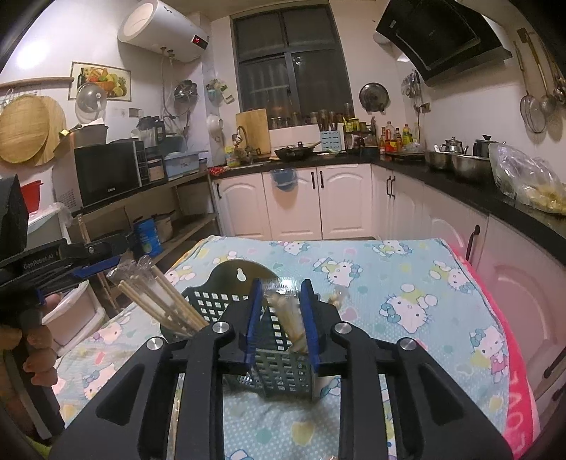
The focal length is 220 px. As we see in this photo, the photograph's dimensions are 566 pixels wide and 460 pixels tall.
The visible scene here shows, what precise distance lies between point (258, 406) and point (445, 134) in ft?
5.609

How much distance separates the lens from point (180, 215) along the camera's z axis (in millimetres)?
1763

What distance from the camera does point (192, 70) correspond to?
1533mm

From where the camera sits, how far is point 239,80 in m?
1.883

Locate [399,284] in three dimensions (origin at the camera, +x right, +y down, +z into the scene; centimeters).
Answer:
(23.9, 10.3, 38.5)

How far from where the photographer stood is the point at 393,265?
45.2 cm

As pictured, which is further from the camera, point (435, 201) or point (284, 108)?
point (284, 108)

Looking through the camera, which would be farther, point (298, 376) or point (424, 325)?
point (424, 325)

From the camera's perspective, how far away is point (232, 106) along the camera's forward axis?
1.922 m

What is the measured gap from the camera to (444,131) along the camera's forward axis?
1075 mm

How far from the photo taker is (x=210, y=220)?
1.605 metres

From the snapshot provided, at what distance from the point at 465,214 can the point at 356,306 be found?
413 mm

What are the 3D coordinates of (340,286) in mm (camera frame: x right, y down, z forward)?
(119, 107, 417)

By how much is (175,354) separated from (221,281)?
18.7 centimetres

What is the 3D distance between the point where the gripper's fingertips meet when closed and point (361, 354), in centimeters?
7.0

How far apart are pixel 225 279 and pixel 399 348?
21.4 centimetres

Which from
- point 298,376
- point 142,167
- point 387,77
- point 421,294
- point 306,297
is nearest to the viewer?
point 306,297

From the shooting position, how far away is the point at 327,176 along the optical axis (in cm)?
152.2

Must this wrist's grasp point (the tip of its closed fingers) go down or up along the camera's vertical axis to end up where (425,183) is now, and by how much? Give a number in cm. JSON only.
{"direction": "up", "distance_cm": 21.9}

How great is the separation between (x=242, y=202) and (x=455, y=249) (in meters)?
1.499

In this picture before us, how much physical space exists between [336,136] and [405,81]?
0.918 metres

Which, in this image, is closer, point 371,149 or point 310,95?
point 371,149

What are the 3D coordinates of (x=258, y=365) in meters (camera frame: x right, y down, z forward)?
(-0.024, 0.135, 0.192)

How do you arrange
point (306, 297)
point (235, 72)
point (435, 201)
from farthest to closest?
point (235, 72)
point (435, 201)
point (306, 297)

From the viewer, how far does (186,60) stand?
56.01 inches

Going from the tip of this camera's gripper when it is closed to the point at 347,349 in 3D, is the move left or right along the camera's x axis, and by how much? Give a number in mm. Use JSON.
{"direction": "right", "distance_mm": 24}

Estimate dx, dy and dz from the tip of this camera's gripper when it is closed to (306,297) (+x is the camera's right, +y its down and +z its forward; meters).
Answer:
(0.012, -0.004, -0.022)
